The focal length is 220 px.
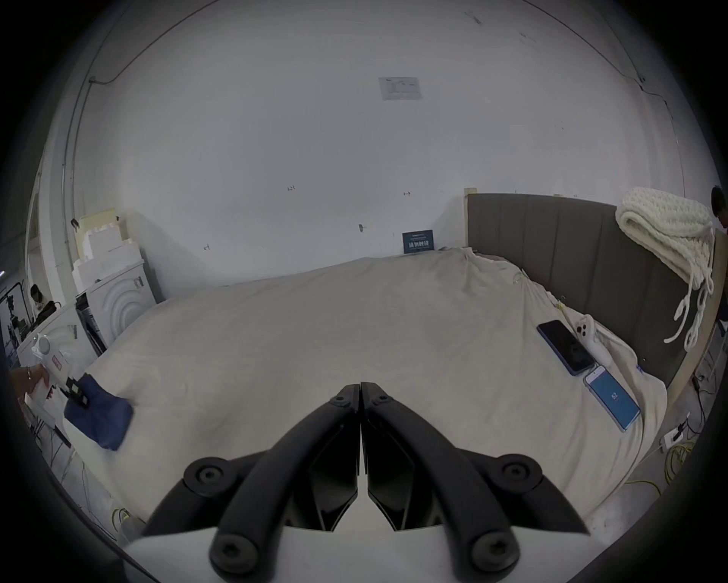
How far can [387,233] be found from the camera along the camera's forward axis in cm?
115.1

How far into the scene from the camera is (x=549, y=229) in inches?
18.35

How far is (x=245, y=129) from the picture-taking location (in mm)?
861

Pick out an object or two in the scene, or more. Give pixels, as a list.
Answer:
- cream knitted blanket (670, 233)
- shirt (97, 414)
- grey headboard (571, 251)

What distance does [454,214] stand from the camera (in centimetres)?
111.3

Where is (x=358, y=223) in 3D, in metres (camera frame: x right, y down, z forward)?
(-0.030, -0.368, 1.124)

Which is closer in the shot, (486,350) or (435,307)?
(486,350)

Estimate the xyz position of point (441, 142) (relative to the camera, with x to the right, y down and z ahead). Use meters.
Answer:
(0.422, -0.820, 0.948)

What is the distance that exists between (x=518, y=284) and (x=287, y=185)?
1143 mm

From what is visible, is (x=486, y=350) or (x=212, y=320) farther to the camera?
(x=212, y=320)

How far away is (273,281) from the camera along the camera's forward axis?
1.047 meters

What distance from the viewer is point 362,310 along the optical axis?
2.058 ft

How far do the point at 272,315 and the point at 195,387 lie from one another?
346mm

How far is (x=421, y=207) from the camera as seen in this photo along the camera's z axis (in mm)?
1097

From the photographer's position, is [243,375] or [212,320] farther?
[212,320]

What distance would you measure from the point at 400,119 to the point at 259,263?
3.736 feet

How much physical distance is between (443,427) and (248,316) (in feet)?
2.266

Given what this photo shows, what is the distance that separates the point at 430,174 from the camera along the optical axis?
102.6 centimetres
